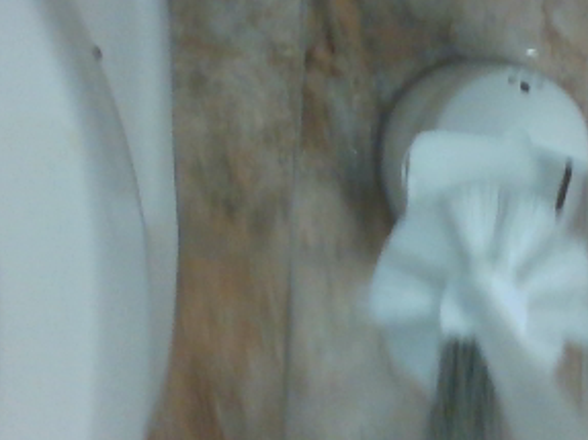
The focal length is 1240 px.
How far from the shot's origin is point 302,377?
82.3 cm

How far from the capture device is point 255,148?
82.1 centimetres

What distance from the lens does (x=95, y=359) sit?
46.3 centimetres

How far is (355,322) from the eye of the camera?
0.821 m

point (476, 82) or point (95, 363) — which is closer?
point (95, 363)

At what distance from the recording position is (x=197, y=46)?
82.1cm

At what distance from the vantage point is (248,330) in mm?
825

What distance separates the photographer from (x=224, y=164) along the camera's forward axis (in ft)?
2.699

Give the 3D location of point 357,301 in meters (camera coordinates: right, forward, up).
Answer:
(0.042, 0.819, -0.054)

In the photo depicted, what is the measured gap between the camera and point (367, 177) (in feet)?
2.683

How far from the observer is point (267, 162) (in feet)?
2.693

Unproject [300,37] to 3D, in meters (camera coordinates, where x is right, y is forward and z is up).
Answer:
(0.004, 0.816, 0.121)

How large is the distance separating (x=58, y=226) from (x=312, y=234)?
36.5cm

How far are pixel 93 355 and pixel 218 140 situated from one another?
374 mm

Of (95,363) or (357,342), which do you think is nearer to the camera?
(95,363)

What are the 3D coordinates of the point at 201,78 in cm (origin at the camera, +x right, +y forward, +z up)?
(-6.1, 82.2, 9.4)

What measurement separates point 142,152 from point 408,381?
229 mm

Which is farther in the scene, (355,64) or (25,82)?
(355,64)

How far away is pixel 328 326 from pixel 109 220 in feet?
1.177

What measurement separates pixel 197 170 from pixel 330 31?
0.128 metres

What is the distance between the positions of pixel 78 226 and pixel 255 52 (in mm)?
371
